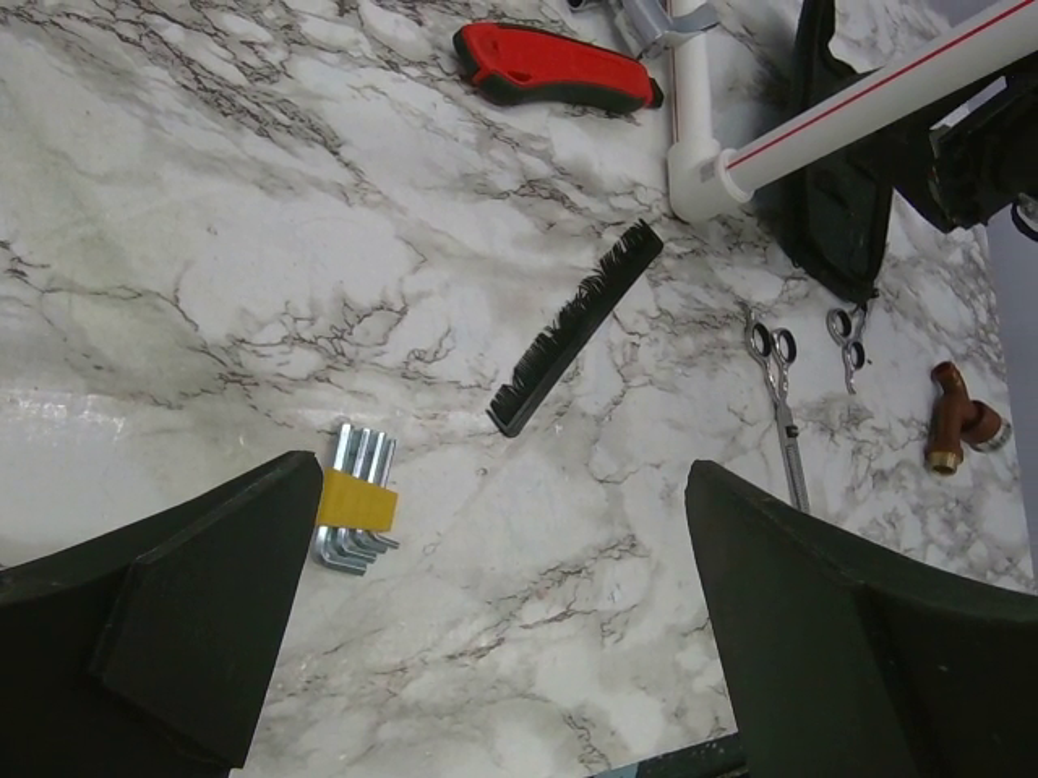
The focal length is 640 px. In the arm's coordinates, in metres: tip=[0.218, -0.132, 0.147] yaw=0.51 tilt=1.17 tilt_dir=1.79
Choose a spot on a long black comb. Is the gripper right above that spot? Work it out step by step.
Long black comb: at (560, 341)
Where the gripper would land: (328, 499)
Error right in the picture ≈ 0.121 m
Error up in the picture ≈ 0.088 m
Picture right, in the arm's axes = (cos(yaw), sin(yaw)) = (cos(0.51), sin(0.51)) = (0.873, 0.488)
Picture up, in the arm's axes = (-sin(yaw), cos(yaw)) = (-0.488, 0.873)
Move = error right * picture right + error up * picture up = 0.121 * (0.873, 0.488) + 0.088 * (-0.488, 0.873) = (0.063, 0.136) m
Goal = tip + move = (0.218, -0.132) + (0.063, 0.136) = (0.281, 0.004) m
Length of the move = sqrt(0.063^2 + 0.136^2) = 0.150 m
Lined up (within 0.02 m)? 0.150 >= 0.02, so no
